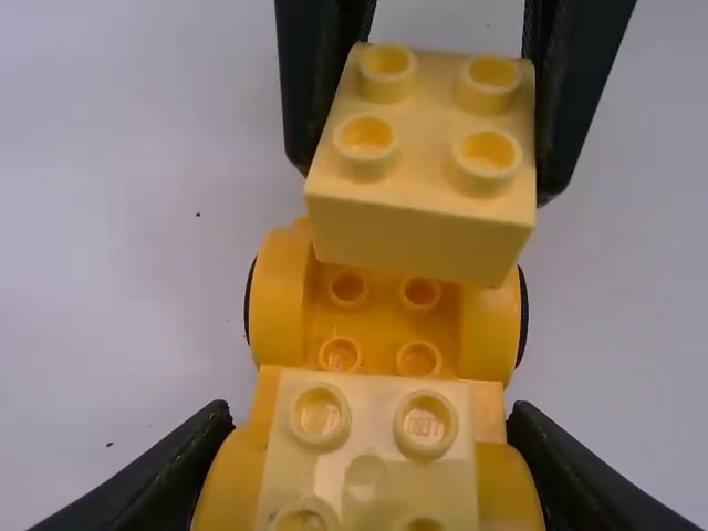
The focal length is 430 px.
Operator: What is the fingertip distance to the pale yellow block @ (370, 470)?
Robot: Distance is 30 mm.
